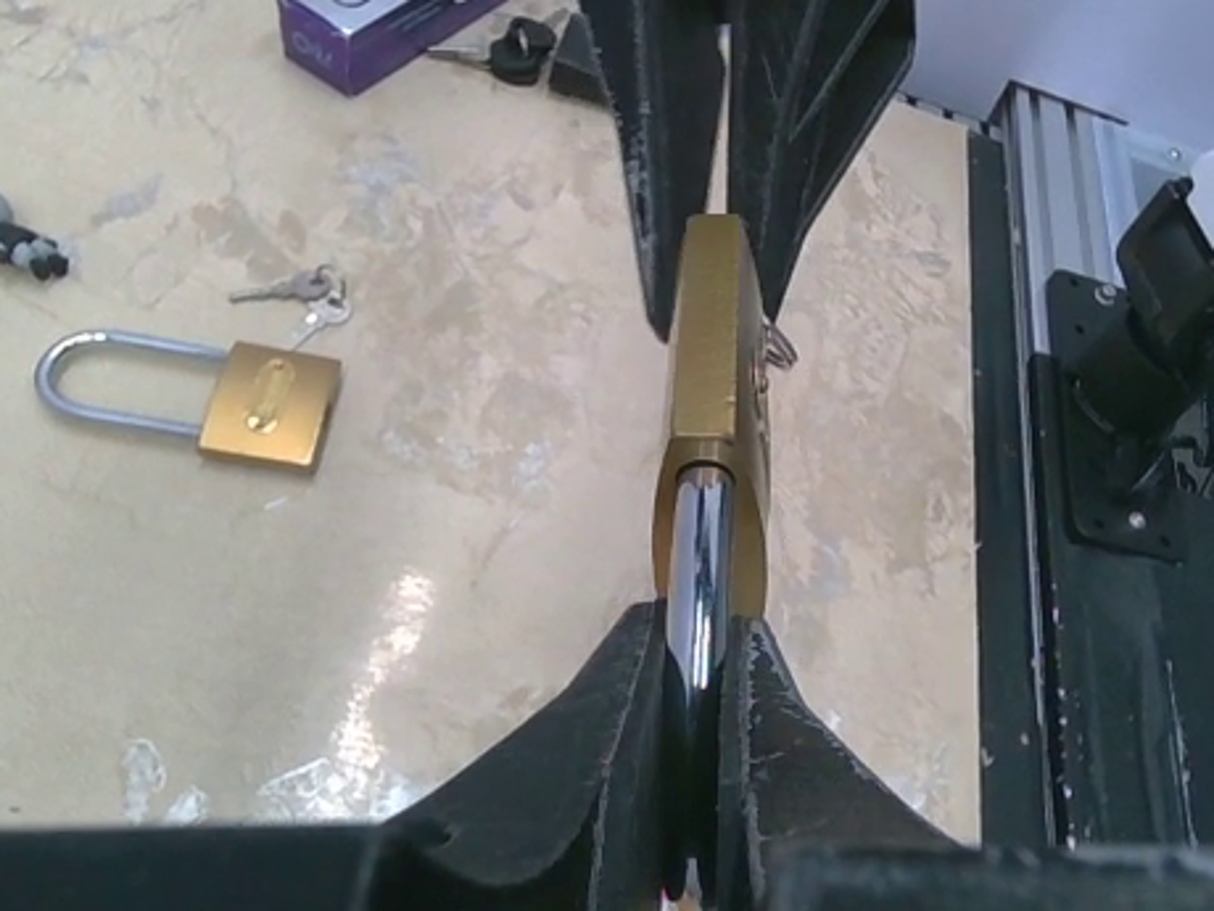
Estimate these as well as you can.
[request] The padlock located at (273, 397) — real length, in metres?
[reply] 0.116 metres.
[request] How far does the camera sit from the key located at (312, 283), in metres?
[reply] 0.490 metres.
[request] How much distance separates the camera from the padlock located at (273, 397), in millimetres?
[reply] 437 millimetres.
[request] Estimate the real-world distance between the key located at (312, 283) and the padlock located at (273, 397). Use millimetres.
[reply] 78 millimetres.
